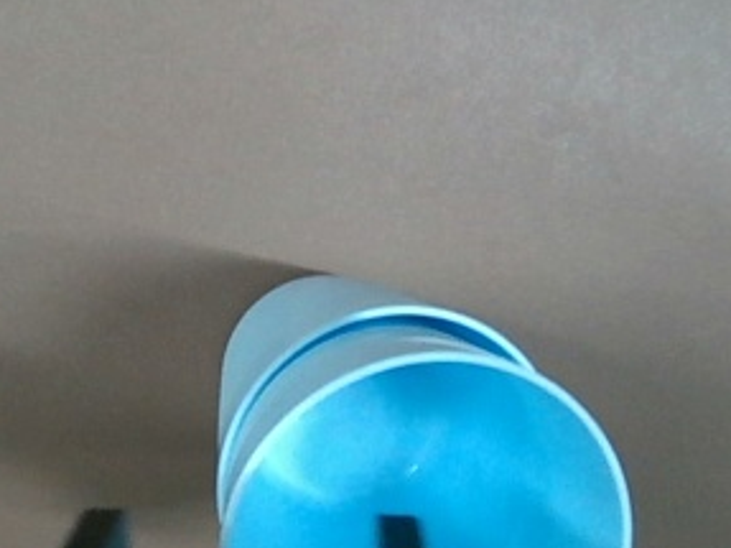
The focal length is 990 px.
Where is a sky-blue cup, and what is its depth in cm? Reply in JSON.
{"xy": [368, 403], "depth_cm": 26.6}
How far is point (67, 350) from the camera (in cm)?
27.2
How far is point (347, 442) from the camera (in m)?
0.27
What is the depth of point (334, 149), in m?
0.28
